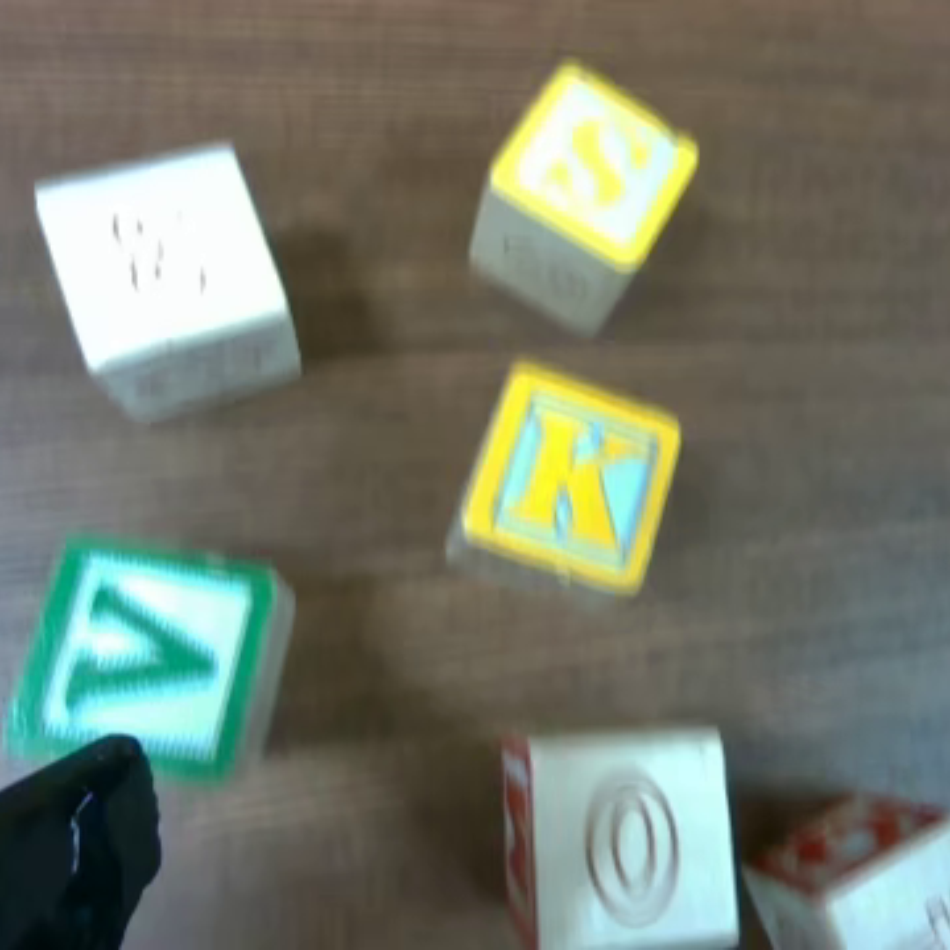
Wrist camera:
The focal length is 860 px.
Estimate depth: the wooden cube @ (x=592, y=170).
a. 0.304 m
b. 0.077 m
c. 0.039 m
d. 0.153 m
d
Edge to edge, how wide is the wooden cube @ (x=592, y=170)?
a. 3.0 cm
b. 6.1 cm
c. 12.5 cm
a
